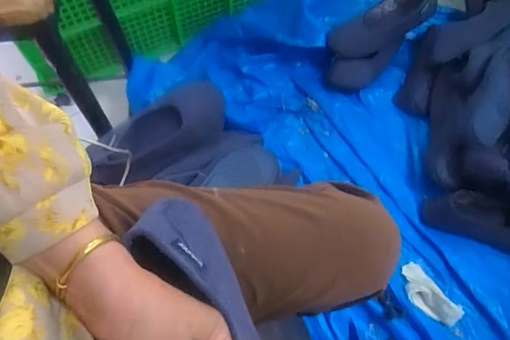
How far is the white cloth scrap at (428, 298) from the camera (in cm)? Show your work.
Edge pixels: (401, 267), (457, 323)
True size ≈ 15.2 cm
Size in pixels = sqrt((457 - 401)^2 + (323 - 267)^2) = 79 px
Focal length ≈ 400 px
Distance from the camera = focal length * true size / size in pixels = 400 * 15.2 / 79 = 77.0 cm
